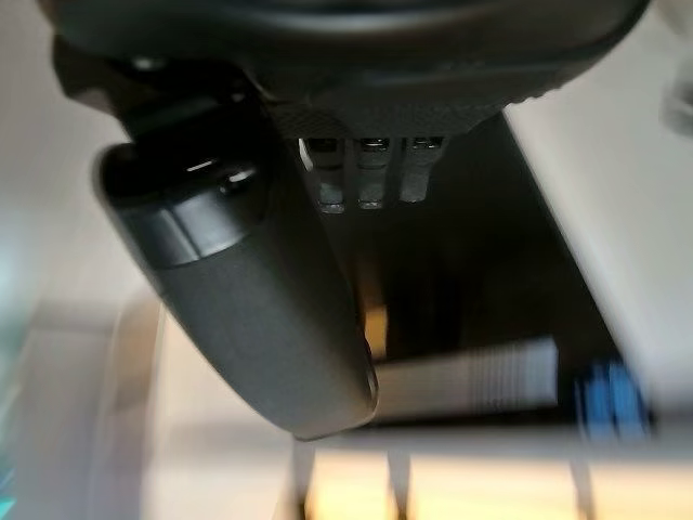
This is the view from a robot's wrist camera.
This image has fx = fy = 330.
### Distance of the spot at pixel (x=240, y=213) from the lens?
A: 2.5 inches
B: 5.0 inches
A

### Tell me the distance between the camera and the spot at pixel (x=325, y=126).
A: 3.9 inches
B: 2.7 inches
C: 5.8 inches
B

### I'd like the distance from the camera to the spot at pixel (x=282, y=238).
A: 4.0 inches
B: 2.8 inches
B

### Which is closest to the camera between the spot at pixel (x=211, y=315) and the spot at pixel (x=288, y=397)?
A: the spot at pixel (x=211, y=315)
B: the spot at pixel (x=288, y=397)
A

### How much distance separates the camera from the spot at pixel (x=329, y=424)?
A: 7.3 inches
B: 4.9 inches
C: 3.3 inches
B

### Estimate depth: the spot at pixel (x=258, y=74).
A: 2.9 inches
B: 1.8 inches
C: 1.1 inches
B

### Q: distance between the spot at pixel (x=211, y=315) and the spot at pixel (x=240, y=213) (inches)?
1.1 inches

